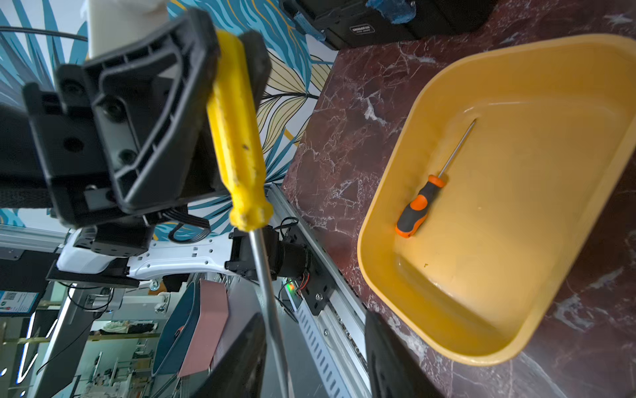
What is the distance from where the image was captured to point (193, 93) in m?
0.077

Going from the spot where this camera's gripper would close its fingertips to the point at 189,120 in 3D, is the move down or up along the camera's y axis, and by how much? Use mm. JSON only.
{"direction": "up", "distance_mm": 76}

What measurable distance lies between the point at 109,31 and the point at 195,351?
0.780m

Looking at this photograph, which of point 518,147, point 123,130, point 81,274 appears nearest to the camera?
point 123,130

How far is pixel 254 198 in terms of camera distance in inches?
3.29

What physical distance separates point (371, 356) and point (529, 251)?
0.203 metres

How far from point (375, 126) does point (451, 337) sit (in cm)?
30.7

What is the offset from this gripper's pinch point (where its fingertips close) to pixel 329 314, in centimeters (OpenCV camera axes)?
(2.7, 13.3, 27.7)

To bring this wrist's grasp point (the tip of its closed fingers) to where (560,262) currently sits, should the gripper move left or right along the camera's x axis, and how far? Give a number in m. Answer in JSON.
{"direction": "right", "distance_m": 0.155}

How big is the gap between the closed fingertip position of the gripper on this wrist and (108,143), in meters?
0.115

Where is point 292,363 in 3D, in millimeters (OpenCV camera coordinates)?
(-36, 287, 412)

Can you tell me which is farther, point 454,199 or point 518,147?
point 454,199

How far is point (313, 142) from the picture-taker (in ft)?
1.841

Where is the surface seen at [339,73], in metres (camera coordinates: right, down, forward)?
(0.065, -0.276, 0.541)

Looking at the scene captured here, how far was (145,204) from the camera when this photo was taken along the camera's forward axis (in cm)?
10.1

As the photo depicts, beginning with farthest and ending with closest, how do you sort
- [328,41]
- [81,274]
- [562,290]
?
1. [328,41]
2. [81,274]
3. [562,290]

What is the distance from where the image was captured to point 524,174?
0.212 m

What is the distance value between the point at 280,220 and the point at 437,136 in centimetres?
41.1

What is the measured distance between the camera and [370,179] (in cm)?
37.7

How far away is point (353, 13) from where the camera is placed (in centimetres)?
36.6

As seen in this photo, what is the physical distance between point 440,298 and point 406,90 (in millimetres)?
288

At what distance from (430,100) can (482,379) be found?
26.5 cm

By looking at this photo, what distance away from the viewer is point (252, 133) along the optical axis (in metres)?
0.083

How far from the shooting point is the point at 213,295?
2.335 feet

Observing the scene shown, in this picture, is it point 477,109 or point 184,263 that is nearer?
point 477,109

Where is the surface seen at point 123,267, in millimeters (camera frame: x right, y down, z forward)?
(-320, 113, 379)
